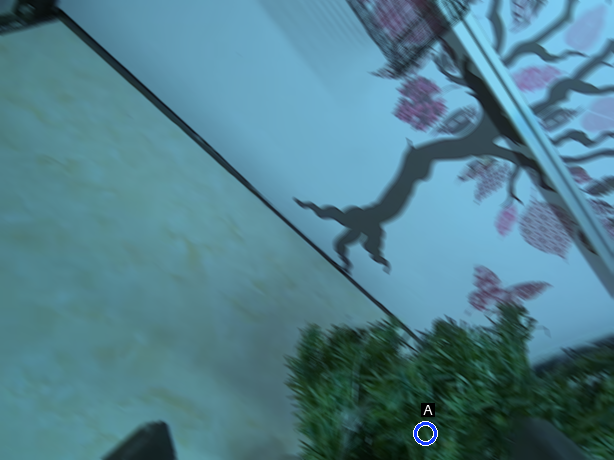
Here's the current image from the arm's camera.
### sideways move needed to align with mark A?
5.2 cm to the right

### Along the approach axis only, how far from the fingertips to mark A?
about 8.8 cm

